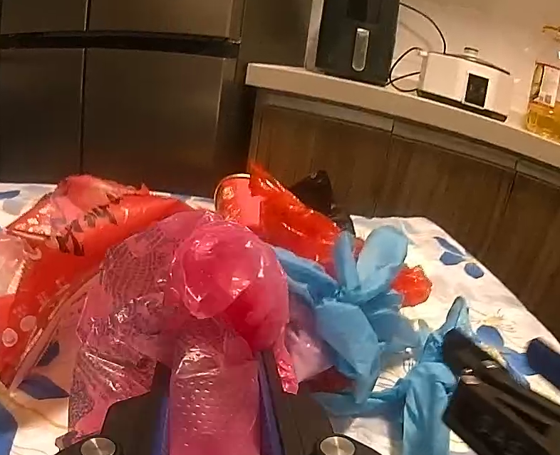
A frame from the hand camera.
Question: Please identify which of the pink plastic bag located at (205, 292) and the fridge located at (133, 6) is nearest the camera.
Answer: The pink plastic bag

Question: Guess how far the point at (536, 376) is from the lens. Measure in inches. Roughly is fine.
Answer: Around 12 inches

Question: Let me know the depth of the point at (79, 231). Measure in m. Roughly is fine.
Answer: Around 0.17 meters

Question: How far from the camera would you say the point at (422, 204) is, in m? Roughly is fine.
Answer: Around 0.96 meters

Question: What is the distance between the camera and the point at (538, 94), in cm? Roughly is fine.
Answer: Around 109 centimeters

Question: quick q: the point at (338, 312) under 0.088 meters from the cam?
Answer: No

